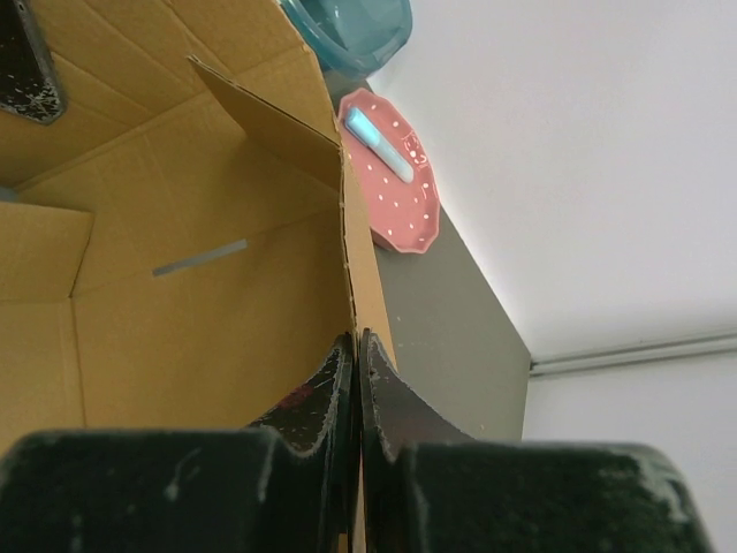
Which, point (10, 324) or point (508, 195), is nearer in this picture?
point (10, 324)

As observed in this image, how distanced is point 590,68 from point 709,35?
11.0 cm

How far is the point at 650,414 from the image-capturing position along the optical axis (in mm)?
647

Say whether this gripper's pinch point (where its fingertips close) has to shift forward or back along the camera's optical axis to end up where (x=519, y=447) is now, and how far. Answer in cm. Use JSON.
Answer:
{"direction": "back", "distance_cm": 11.6}

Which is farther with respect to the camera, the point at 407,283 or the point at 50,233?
the point at 407,283

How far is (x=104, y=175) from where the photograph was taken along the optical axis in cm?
22.0

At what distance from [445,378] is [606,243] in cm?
31.7

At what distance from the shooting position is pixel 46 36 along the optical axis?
0.506ft

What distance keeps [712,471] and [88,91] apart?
722 mm

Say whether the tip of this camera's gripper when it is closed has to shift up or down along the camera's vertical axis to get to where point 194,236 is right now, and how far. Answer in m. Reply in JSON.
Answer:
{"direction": "up", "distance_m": 0.041}

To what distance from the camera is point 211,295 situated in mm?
214

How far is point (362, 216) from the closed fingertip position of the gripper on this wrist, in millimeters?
44

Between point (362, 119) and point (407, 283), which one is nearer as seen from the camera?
point (362, 119)

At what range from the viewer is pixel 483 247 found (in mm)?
701

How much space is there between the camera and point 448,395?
534 mm

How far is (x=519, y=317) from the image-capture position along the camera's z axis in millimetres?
763

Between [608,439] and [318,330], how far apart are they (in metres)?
0.63

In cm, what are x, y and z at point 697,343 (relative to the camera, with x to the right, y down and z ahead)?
(49.6, 9.6, 67.2)

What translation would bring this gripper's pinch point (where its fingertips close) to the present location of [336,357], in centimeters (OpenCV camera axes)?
(-0.5, 0.0, -3.0)

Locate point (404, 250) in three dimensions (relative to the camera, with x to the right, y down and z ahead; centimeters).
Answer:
(4.0, -3.3, 49.6)

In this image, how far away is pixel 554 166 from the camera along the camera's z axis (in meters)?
0.59

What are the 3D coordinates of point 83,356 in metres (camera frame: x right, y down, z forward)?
(-0.149, 0.040, 0.234)

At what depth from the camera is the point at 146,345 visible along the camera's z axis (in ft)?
0.73

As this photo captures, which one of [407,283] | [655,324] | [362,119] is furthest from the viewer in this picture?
[655,324]

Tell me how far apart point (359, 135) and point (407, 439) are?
0.46 m

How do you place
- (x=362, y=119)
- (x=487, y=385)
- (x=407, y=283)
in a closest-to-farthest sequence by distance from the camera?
1. (x=362, y=119)
2. (x=407, y=283)
3. (x=487, y=385)

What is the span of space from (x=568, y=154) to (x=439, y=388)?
1.121ft
